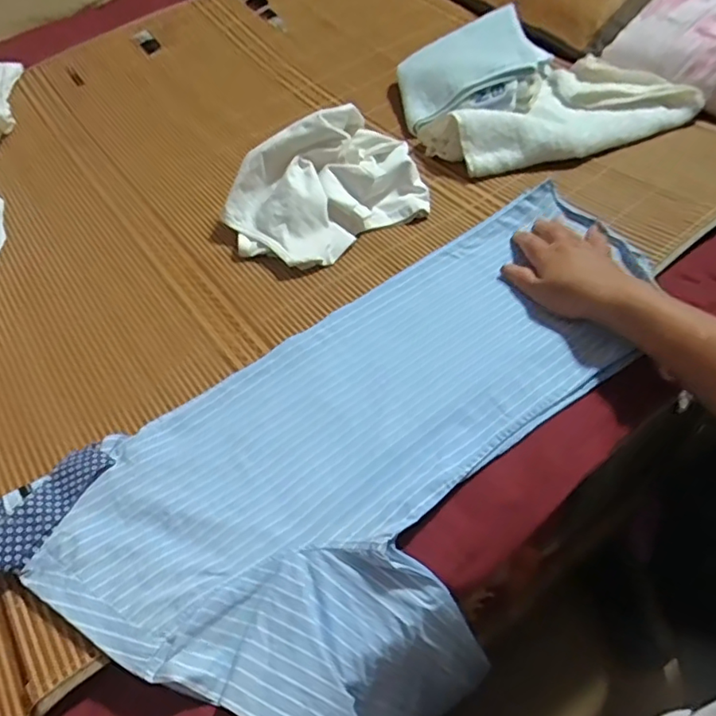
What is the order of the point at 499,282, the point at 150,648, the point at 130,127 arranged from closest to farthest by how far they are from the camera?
the point at 150,648, the point at 499,282, the point at 130,127

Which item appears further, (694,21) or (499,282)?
(694,21)

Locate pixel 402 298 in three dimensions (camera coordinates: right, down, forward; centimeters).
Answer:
(4.8, -6.4, 63.7)

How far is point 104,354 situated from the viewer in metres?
0.63

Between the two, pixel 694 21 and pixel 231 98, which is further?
pixel 231 98

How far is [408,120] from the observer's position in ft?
2.92

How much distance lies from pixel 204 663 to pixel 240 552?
82 millimetres

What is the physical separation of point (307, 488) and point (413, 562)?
10.7 cm

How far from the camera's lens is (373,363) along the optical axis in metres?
0.58

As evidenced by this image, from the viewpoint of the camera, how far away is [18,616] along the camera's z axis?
437 millimetres

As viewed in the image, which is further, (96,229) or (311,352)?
(96,229)

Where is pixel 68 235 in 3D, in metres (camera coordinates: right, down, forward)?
(-0.381, -0.162, 0.754)

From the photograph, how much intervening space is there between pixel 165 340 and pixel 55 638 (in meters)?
0.31

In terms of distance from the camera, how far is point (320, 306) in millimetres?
659

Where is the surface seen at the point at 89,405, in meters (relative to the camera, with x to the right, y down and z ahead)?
(-0.278, 0.049, 0.592)

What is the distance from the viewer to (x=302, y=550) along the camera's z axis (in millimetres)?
460

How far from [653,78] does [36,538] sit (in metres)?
0.92

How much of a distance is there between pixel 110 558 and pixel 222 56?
908 mm

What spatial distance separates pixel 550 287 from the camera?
23.55 inches

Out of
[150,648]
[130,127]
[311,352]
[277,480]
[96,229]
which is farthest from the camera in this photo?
[130,127]

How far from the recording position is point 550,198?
0.72m

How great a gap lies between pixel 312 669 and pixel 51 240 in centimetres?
62.4

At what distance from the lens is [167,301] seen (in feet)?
2.19
